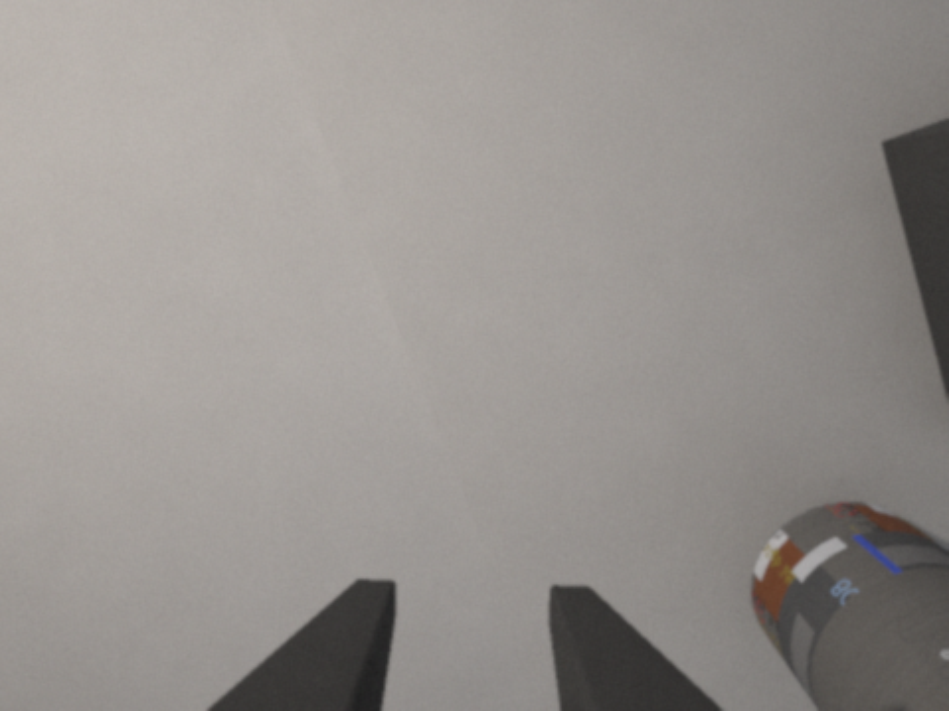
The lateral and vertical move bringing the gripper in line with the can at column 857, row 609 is 11.2 cm right and 4.5 cm down.
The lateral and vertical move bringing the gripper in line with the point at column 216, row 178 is 9.2 cm left and 7.9 cm up.
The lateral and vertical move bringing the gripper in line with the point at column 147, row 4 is 11.3 cm left and 13.7 cm up.
